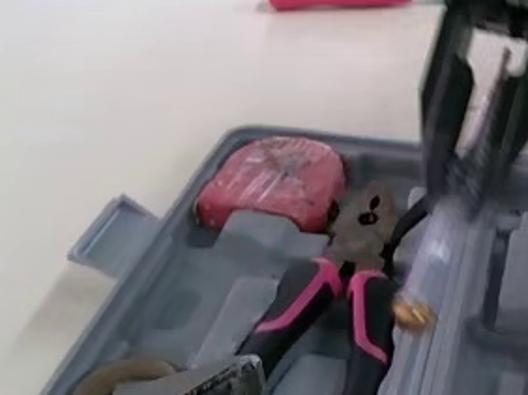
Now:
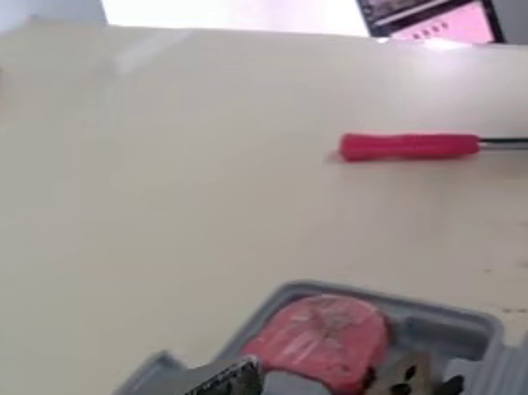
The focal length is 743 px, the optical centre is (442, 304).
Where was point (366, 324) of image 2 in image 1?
[323, 162]
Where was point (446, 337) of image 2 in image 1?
[403, 170]
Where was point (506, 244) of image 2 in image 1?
hidden
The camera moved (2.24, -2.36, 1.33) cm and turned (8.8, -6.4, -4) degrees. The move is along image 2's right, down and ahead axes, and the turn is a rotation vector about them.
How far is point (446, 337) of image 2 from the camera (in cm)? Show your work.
Same point in image 1: (403, 170)
Lens distortion: small
Without the rotation = (403, 170) rotated by (-8.8, 6.4, 4) degrees = (491, 286)
Parallax in y = 286 - 337 = -51 px
Pixels from centre = 286 - 304 = -18 px
Depth = (focal length · move down - pixels from centre · move ahead) / parallax = (743 · (-2.36) - (-18) · 1.33) / (-51) = (-1753.48 - (-23.94)) / (-51) = -1729.54 / (-51) = 33.9 cm
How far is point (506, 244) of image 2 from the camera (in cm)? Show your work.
Same point in image 1: hidden, so can't triangulate
Depth ≈ 42.8 cm
